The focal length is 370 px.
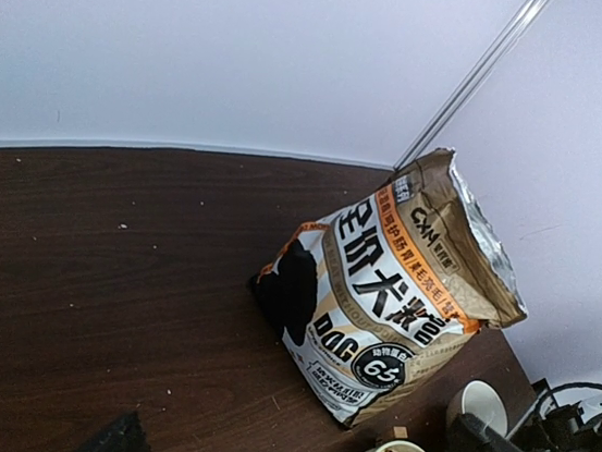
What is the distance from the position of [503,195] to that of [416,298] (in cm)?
65.8

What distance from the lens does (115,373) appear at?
340 millimetres

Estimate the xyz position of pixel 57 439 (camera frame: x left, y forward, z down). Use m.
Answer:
(0.240, 0.261, 0.206)

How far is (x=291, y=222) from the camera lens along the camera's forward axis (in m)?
0.642

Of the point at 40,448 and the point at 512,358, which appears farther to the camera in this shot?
the point at 512,358

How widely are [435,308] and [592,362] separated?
0.667 meters

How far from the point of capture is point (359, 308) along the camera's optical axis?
0.323 meters

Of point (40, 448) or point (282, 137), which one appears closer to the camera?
point (40, 448)

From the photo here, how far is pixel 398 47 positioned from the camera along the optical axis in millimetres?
695

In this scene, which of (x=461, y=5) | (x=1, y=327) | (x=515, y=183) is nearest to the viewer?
(x=1, y=327)

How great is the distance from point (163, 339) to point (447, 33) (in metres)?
0.814

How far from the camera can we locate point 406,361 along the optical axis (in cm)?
33.3

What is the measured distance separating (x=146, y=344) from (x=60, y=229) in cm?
19.8

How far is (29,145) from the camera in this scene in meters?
0.473

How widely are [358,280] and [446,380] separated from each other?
38.5 centimetres

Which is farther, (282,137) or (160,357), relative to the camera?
(282,137)

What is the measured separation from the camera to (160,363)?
375mm

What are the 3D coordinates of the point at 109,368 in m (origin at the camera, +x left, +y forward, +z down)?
(0.209, 0.340, 0.153)

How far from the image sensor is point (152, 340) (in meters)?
0.388

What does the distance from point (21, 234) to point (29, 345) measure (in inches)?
6.09

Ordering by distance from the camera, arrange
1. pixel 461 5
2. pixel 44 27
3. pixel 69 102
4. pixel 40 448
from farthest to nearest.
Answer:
pixel 461 5
pixel 69 102
pixel 44 27
pixel 40 448

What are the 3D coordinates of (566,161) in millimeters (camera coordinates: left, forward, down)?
(-608, 683, -157)

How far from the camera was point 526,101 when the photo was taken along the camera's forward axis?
750 mm
